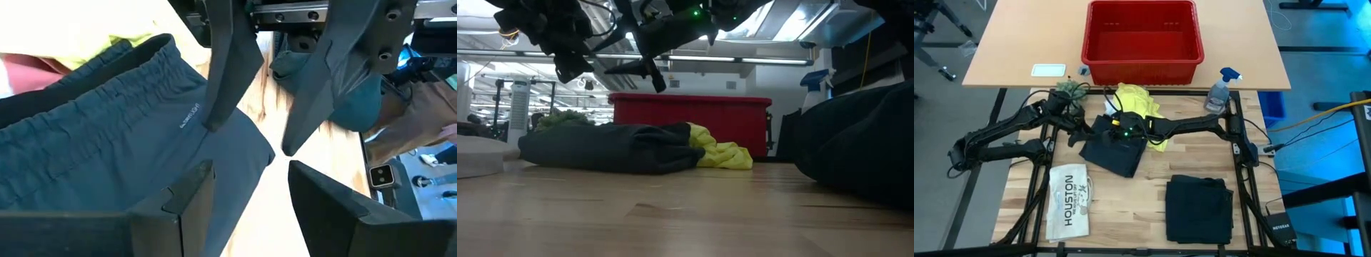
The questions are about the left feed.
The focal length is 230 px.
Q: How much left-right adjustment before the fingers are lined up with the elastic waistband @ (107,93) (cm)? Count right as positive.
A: -12.3
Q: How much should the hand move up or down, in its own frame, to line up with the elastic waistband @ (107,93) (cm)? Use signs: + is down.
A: -1.7
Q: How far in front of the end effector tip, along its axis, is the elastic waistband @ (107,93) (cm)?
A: 11.2
